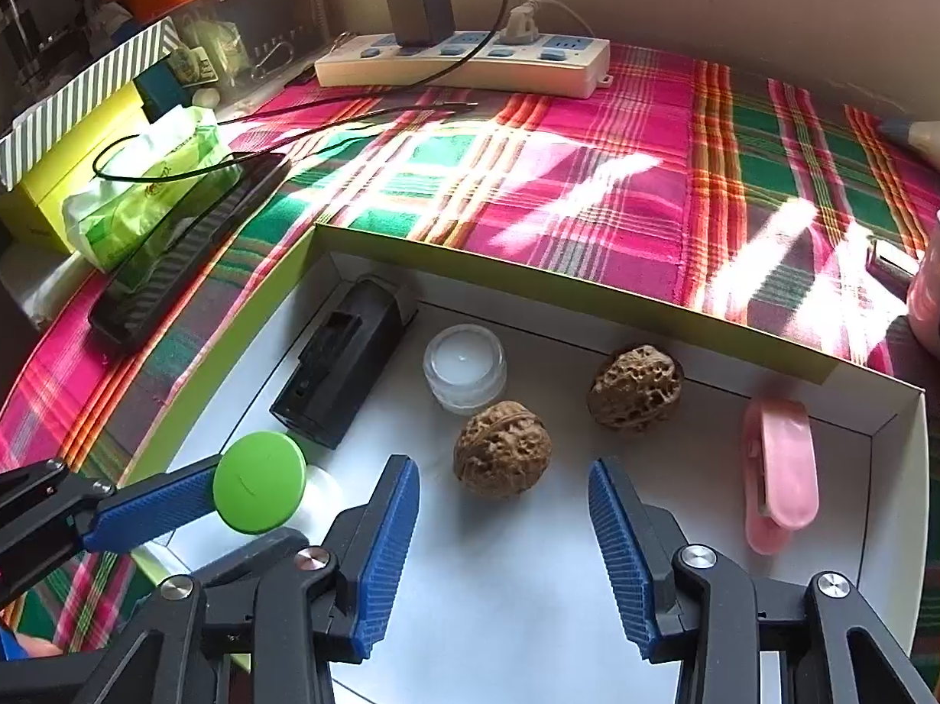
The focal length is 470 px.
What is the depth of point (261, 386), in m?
0.17
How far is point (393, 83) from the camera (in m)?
0.34
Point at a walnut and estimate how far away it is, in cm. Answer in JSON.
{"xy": [501, 449], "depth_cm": 12.9}
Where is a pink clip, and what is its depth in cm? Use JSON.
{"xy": [779, 472], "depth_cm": 11.4}
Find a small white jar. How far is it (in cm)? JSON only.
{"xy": [465, 369], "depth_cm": 15.1}
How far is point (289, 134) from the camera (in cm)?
31.0
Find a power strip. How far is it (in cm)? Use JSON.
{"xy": [516, 72], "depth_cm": 29.3}
